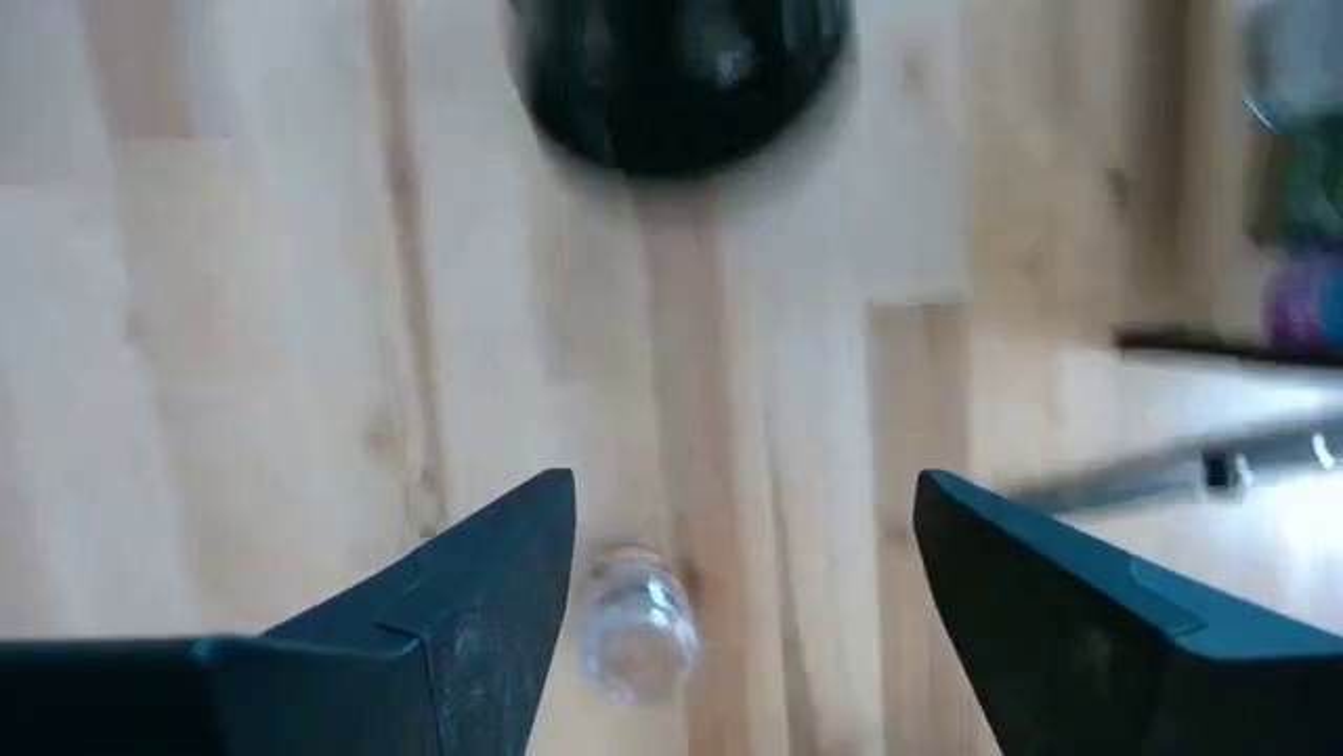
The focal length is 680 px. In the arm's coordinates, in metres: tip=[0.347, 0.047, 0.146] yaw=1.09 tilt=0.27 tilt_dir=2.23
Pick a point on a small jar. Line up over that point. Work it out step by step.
Small jar: pixel (634, 622)
Going straight down, the gripper lands at: (666, 381)
Gap right in the image ≈ -0.014 m
Gap up in the image ≈ -0.074 m
Image right, in the arm's axes = (cos(yaw), sin(yaw)) = (cos(1.09), sin(1.09)) = (0.462, 0.887)
Image up, in the arm's axes = (-sin(yaw), cos(yaw)) = (-0.887, 0.462)
Move = gap right · image right + gap up · image up = -0.014 · (0.462, 0.887) + (-0.074) · (-0.887, 0.462) = (0.059, -0.047) m
New position = tip + move = (0.347, 0.047) + (0.059, -0.047) = (0.406, 0.000) m
Distance to move = √(0.059² + (-0.047)²) = 0.075 m
Already lined up (within 0.02 m)? 0.075 ≥ 0.02, so no
